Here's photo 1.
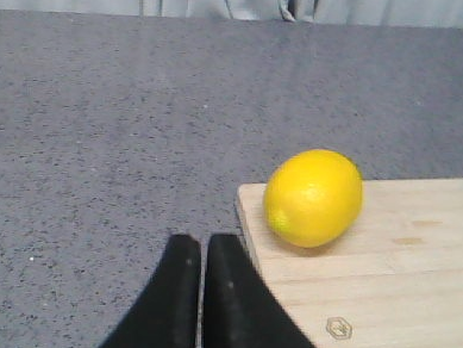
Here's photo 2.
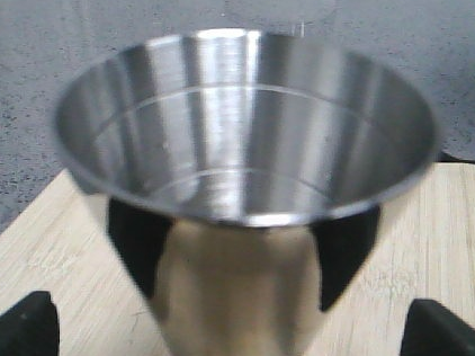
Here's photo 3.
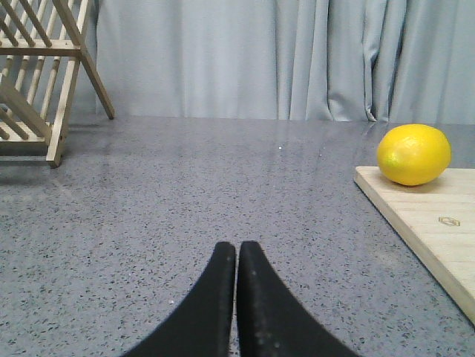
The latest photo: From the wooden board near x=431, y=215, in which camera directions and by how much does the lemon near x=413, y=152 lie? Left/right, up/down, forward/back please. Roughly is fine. 0 inches to the left / 2 inches up / 1 inch forward
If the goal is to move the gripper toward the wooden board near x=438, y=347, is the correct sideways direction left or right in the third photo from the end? right
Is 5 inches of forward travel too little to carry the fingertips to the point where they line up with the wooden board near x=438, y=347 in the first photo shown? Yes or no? yes
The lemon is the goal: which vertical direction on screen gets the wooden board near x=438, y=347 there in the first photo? up
